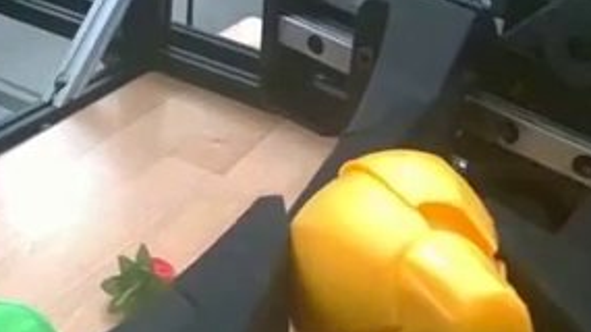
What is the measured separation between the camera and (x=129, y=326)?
0.211 ft

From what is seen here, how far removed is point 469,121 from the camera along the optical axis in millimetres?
170

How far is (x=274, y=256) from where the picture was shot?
83mm

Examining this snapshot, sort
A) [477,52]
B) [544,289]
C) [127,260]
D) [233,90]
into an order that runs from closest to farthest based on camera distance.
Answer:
1. [544,289]
2. [477,52]
3. [127,260]
4. [233,90]

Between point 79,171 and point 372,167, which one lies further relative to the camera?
point 79,171

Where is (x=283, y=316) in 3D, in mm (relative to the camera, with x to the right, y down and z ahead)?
(-2, 19, 87)

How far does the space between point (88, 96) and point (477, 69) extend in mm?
454

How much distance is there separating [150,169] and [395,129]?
0.379m

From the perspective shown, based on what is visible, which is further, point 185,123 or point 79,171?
point 185,123

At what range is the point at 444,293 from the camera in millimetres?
77

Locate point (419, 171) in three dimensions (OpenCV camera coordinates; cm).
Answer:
(1.7, 0.1, 9.2)

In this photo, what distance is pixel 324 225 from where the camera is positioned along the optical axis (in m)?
0.089

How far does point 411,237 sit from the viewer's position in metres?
0.084

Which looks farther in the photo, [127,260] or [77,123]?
[77,123]

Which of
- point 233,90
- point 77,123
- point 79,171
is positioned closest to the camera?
point 79,171

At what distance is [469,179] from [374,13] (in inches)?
2.15

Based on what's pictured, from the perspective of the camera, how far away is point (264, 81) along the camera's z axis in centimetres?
20.9

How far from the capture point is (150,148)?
51.7 centimetres

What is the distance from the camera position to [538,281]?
0.076 meters

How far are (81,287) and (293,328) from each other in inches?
12.46

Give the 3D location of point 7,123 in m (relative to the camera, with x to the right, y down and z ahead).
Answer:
(-0.219, -0.033, 0.509)

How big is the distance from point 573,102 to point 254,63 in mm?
483

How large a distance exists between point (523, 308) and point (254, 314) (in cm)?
3.1
